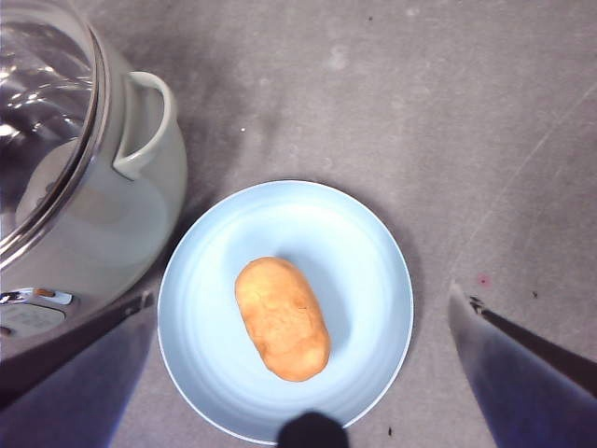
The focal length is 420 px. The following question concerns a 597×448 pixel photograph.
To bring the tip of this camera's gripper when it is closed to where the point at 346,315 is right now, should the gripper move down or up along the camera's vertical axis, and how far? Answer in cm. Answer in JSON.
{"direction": "down", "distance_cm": 4.8}

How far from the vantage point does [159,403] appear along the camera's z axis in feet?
1.115

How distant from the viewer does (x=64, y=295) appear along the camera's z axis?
0.296 meters

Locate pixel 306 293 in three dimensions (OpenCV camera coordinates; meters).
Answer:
(0.000, 0.050, 0.299)

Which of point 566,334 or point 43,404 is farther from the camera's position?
point 566,334

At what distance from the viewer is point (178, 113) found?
42.3 centimetres

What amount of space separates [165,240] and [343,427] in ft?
0.658

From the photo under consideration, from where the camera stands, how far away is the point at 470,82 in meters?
0.380

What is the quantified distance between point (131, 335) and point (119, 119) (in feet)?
0.704

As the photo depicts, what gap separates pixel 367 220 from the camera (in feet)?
1.110

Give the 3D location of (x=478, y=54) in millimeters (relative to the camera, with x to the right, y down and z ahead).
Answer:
(157, -154, 387)

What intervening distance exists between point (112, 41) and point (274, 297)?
0.363 metres

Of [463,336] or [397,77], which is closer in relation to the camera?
[463,336]

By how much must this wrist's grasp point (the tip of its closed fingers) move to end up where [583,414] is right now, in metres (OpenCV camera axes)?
(0.046, 0.006, -0.064)

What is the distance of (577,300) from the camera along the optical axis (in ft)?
1.027

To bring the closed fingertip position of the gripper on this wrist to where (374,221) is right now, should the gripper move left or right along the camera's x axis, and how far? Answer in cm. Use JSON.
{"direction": "right", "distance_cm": 5.4}

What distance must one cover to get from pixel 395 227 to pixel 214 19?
0.300 m

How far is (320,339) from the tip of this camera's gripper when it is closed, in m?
0.165

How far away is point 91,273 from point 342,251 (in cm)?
19.0

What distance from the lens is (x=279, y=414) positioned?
0.318 meters

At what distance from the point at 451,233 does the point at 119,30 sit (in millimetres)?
416

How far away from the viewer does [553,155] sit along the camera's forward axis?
0.347 metres

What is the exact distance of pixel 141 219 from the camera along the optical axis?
1.031 feet

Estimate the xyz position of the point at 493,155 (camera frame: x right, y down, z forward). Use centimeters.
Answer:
(15.8, -5.7, 35.6)

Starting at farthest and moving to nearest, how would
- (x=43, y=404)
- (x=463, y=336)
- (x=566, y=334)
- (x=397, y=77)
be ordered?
(x=397, y=77) → (x=566, y=334) → (x=463, y=336) → (x=43, y=404)

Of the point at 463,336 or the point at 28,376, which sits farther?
the point at 463,336

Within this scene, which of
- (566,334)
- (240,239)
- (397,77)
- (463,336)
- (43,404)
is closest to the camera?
(43,404)
